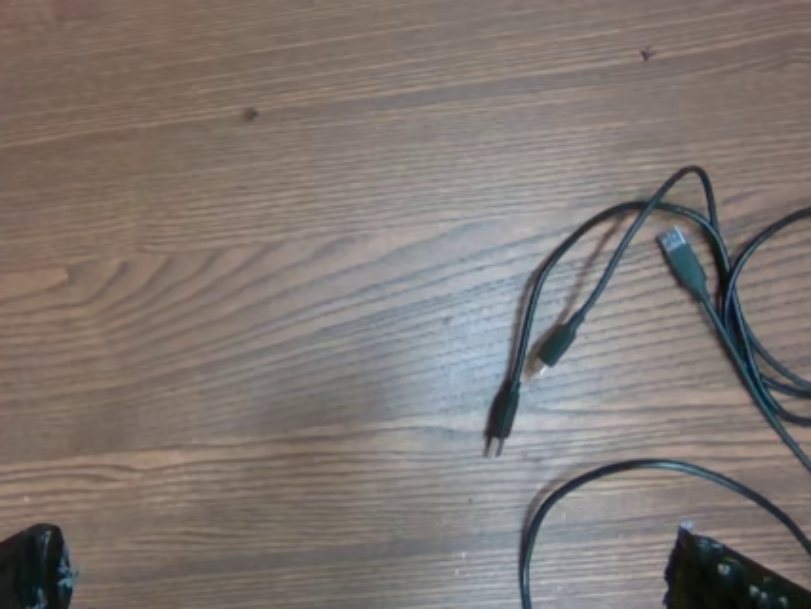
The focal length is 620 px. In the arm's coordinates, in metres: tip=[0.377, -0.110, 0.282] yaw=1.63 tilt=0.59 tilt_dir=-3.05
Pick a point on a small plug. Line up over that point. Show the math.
Small plug: at (676, 250)
Spot straight below the gripper: (383, 461)
Gap right in the picture ≈ 0.183 m
Gap up in the picture ≈ 0.131 m
Picture right, in the arm's axes = (cos(yaw), sin(yaw)) = (cos(1.63), sin(1.63)) = (-0.059, 0.998)
Picture up, in the arm's axes = (-sin(yaw), cos(yaw)) = (-0.998, -0.059)
Move = gap right · picture right + gap up · picture up = 0.183 · (-0.059, 0.998) + 0.131 · (-0.998, -0.059) = (-0.142, 0.175) m
New position = tip + move = (0.377, -0.110) + (-0.142, 0.175) = (0.235, 0.065) m
Length of the move = √((-0.142)² + 0.175²) = 0.225 m
Lined up already (within 0.02 m)? 0.225 ≥ 0.02, so no
